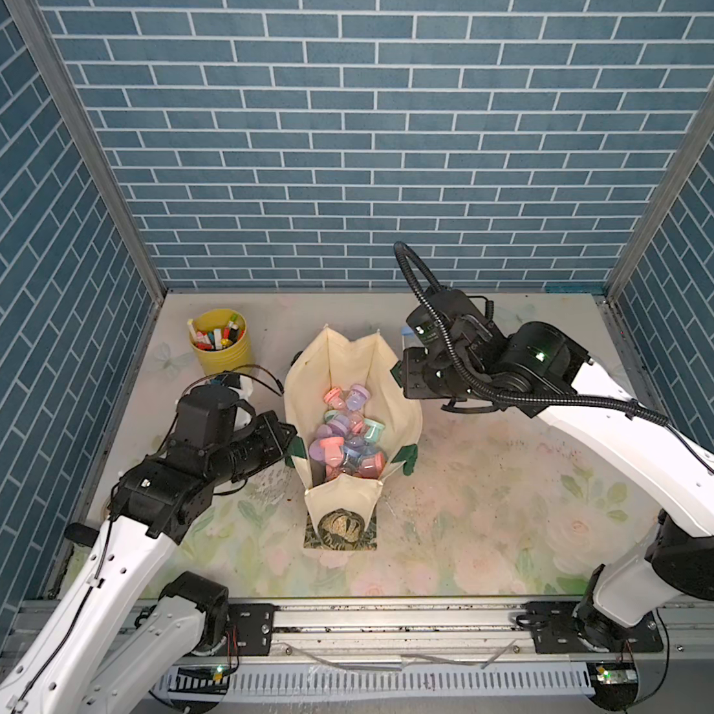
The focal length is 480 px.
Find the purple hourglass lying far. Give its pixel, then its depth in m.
(355, 395), 0.952 m
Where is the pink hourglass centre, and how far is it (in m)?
(332, 395), 0.972 m
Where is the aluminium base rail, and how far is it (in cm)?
(297, 658), 73.5 cm
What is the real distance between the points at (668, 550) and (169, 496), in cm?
50.9
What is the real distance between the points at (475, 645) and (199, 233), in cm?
100.0
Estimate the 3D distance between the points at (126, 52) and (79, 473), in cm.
78.8
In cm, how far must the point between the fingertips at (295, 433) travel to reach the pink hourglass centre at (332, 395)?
23.6
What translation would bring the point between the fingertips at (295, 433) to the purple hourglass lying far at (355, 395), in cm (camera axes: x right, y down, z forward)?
8.8, -3.2, 21.0
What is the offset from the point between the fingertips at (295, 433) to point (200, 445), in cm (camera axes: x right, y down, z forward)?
-7.4, -3.0, -20.8
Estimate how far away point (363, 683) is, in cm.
71.4
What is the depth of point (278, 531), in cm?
85.3
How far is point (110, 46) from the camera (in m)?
0.826
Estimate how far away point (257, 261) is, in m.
1.197
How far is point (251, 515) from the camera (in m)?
0.875
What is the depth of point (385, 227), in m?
1.122
